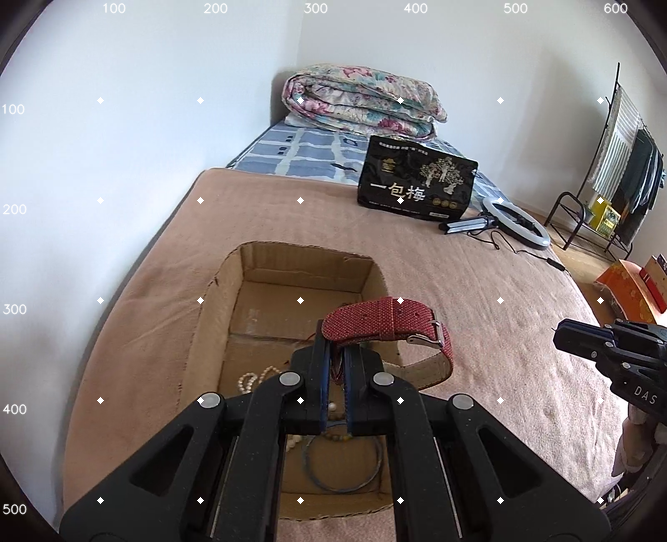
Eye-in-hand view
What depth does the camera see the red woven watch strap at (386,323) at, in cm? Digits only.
9.5
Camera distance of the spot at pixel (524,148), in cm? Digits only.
141.4
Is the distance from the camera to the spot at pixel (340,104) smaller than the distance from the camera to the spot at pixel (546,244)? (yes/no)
no
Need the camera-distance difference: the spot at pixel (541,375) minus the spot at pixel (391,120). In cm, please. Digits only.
-74.5
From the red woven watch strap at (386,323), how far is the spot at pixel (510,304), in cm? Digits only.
40.2
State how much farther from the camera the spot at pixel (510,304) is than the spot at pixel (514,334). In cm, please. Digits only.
5.0
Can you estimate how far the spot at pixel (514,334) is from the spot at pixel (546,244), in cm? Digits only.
42.2
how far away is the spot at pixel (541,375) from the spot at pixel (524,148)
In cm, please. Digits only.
191.8
